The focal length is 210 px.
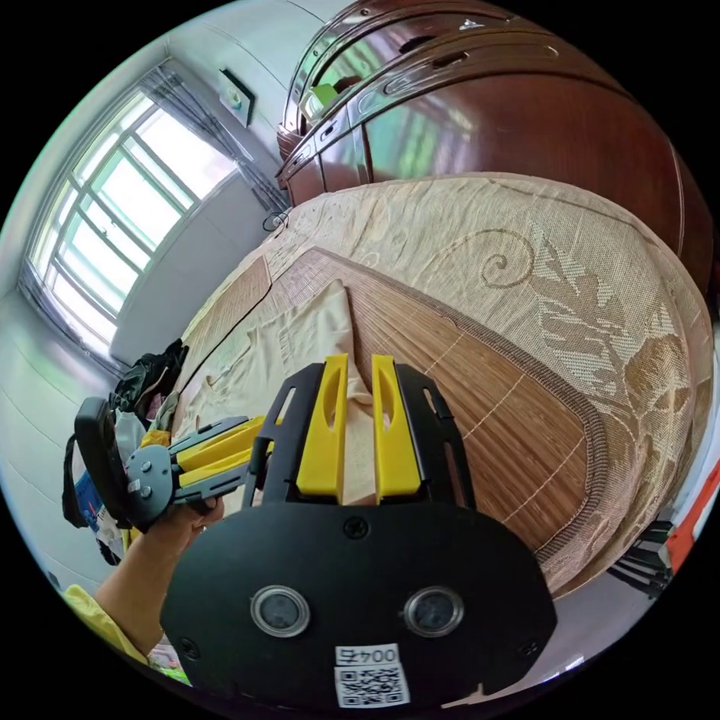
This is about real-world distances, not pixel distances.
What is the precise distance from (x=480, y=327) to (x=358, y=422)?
0.581 feet

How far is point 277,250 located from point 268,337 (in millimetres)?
727

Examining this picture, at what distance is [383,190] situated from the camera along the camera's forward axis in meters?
0.41

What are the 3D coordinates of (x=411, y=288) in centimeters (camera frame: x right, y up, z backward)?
(7.9, 11.0, -30.9)

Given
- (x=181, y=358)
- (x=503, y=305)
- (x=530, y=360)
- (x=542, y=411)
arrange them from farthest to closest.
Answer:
(x=181, y=358) > (x=503, y=305) > (x=530, y=360) > (x=542, y=411)

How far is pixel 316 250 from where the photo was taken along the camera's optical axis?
63.4 centimetres

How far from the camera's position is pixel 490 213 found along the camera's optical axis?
0.21 metres

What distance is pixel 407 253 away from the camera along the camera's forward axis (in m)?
0.34

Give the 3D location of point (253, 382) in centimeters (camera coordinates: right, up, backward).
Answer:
(-22.8, -4.7, -42.3)

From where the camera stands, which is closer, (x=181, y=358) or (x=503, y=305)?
(x=503, y=305)

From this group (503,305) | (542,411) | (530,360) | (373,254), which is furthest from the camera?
(373,254)

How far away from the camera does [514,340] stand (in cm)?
18.5

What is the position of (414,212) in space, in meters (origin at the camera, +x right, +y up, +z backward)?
(0.098, 0.267, -0.326)

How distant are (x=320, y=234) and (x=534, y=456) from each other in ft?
2.65

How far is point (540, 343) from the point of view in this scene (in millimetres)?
162

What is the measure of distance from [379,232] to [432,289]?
0.748 ft

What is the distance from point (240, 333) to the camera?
632 millimetres

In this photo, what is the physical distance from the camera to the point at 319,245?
0.64 meters

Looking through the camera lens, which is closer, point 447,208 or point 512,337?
point 512,337

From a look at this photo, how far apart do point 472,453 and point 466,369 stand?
0.09 meters

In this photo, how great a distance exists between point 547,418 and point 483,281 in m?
0.17

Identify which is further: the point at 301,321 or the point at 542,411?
the point at 301,321

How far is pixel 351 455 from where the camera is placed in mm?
224
